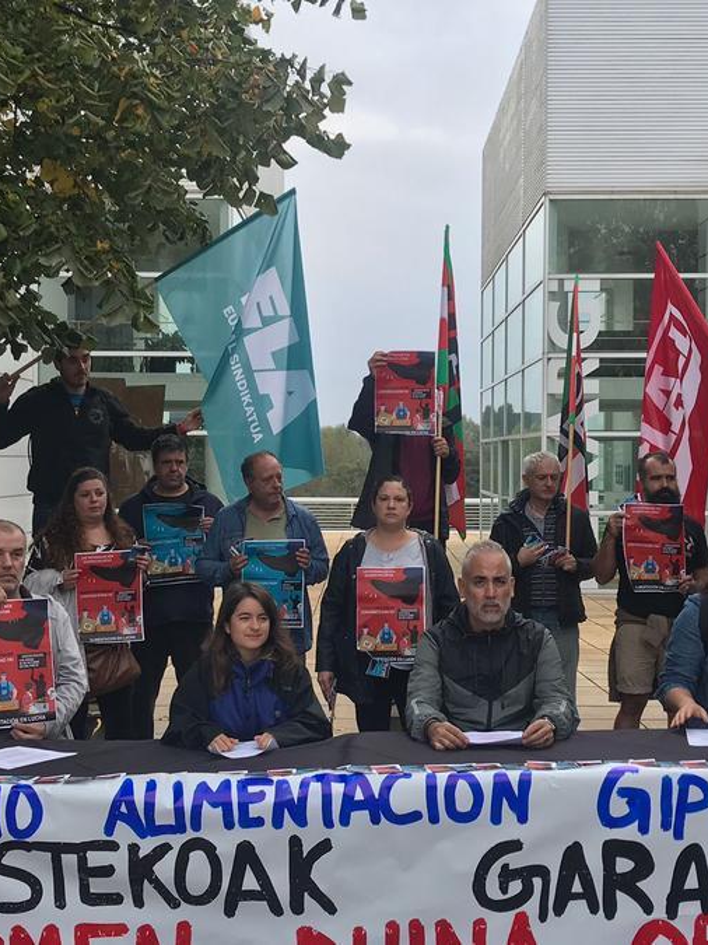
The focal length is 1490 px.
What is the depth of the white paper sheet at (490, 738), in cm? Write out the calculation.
Opposite edges: (465, 738), (523, 736)
True span ≈ 20.0 cm
Apparent span = √((523 - 465)² + (738 - 736)²) = 58 px
Depth = focal length × true span / apparent span = 1490 × 20.0 / 58 = 513.8 cm
